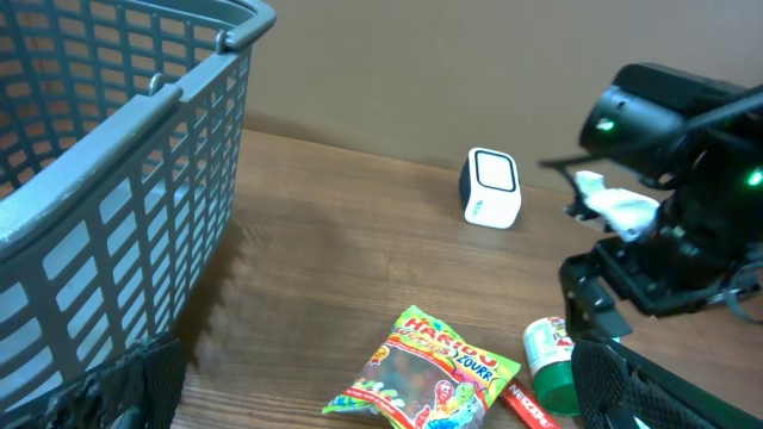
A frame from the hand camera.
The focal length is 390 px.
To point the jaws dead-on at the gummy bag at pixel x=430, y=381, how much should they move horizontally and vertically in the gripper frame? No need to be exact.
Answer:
Right by 5cm, down by 23cm
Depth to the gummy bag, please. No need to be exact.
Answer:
36cm
